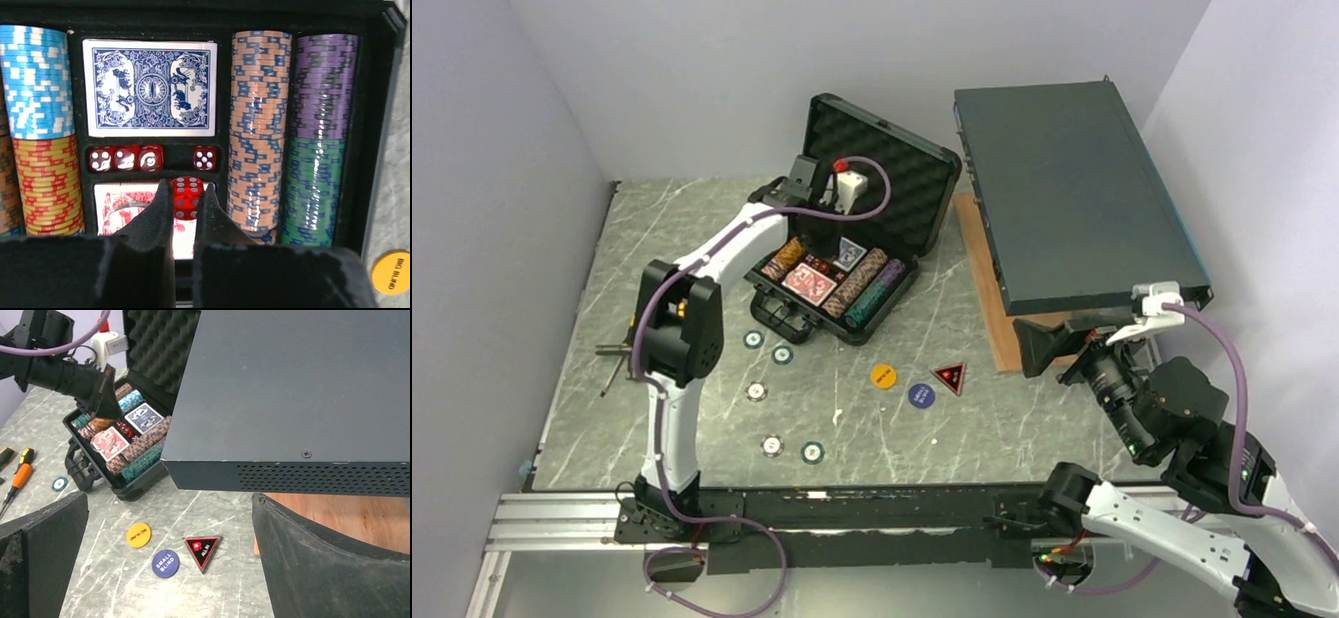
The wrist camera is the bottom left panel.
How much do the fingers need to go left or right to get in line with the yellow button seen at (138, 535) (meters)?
Left by 0.071 meters
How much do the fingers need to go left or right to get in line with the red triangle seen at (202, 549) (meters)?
Right by 0.045 meters
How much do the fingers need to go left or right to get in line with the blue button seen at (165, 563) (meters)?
Left by 0.017 meters
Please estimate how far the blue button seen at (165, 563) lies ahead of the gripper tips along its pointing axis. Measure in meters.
~0.093 meters
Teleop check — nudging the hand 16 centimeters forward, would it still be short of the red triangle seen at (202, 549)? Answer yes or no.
No
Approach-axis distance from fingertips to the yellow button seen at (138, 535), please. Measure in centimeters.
~14.8 centimeters
